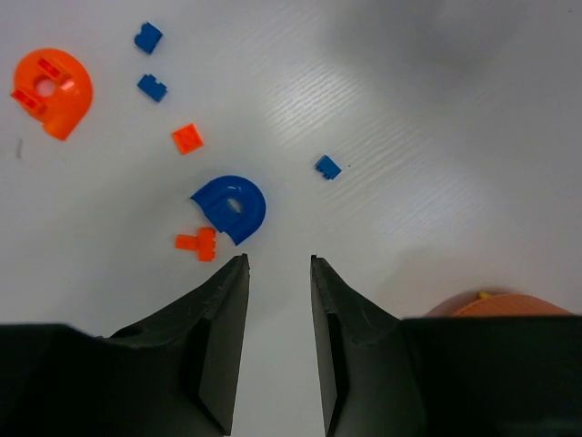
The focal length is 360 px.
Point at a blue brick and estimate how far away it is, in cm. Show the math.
Position in the image: (326, 166)
Edge pixels: (319, 160), (336, 176)
Apparent span = √((336 - 319)² + (176 - 160)²) = 23 px
Physical span ≈ 1.7 cm
Depth = focal length · physical span / apparent span = 360 · 1.7 / 23 = 26.6 cm
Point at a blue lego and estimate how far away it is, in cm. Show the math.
Position in the image: (241, 222)
Edge pixels: (213, 180), (255, 230)
Apparent span = √((255 - 213)² + (230 - 180)²) = 65 px
Physical span ≈ 4.5 cm
Depth = focal length · physical span / apparent span = 360 · 4.5 / 65 = 24.9 cm
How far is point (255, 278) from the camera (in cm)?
27.2
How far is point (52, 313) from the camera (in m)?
0.262
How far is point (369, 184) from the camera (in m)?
0.264
